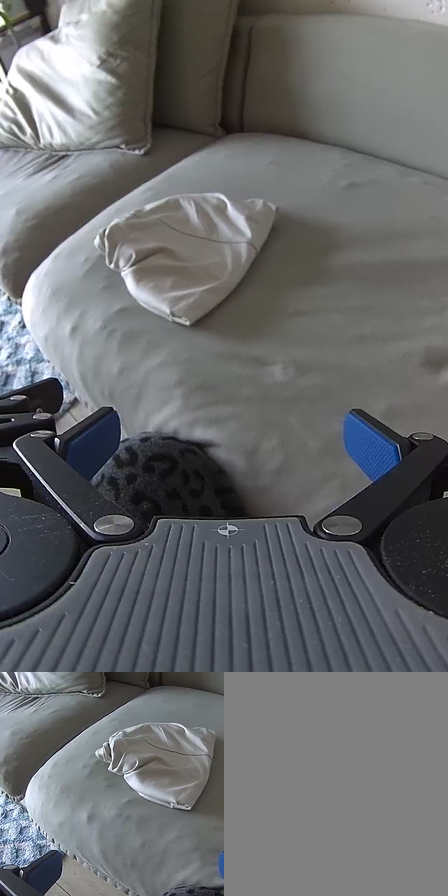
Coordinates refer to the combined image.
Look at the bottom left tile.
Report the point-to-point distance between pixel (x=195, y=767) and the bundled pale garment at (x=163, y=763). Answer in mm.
65 mm

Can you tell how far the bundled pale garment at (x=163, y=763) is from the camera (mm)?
I'd say 424 mm.

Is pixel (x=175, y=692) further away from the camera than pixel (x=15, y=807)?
No

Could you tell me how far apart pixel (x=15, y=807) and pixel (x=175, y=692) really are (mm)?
Close to 804 mm.

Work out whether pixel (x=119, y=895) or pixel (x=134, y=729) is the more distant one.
My answer is pixel (x=119, y=895).

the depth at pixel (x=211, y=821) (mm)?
Somewhere near 358 mm.

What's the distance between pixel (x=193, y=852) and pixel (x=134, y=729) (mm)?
roughly 285 mm

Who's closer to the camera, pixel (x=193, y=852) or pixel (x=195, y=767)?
It's pixel (x=193, y=852).

